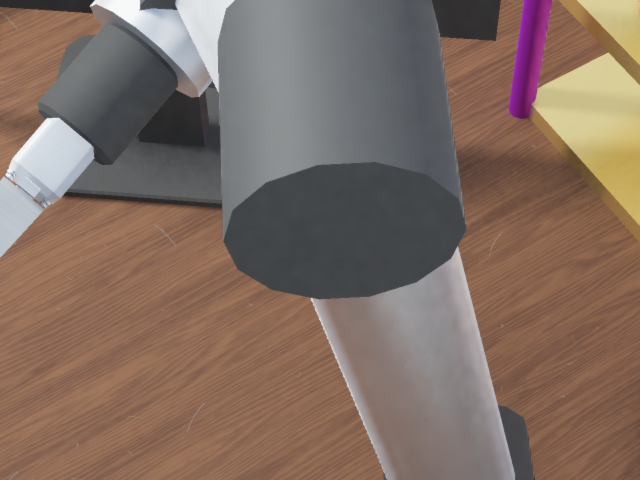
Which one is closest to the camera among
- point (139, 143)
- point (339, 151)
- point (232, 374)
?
point (339, 151)

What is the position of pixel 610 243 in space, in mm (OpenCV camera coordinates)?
(231, 3, 1205)

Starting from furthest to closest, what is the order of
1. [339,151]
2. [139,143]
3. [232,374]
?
[139,143], [232,374], [339,151]

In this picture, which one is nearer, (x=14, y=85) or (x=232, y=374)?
(x=232, y=374)

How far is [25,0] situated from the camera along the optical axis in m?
1.16

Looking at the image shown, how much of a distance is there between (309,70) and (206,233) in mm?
626

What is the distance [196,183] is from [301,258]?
0.62 meters

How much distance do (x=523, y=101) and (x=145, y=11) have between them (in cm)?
53.9

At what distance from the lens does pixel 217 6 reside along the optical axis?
708 mm

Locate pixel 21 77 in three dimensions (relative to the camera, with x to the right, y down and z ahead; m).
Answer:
(-0.258, -0.141, 1.309)

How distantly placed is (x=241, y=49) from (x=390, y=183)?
9.4 cm

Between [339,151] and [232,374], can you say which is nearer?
[339,151]

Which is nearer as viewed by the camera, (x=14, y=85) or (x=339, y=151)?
(x=339, y=151)

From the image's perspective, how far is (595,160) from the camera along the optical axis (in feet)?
4.03

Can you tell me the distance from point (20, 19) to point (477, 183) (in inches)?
17.19

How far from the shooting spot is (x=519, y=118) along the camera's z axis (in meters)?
1.28

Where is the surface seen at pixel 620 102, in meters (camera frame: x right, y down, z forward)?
(0.251, -0.115, 1.262)

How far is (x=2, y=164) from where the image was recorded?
4.123 ft

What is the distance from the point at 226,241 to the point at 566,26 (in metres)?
0.79

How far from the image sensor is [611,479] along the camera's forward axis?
1.09 metres

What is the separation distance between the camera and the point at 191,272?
3.919 ft

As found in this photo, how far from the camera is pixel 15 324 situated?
117.0 cm

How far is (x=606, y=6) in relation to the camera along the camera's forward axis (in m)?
1.12
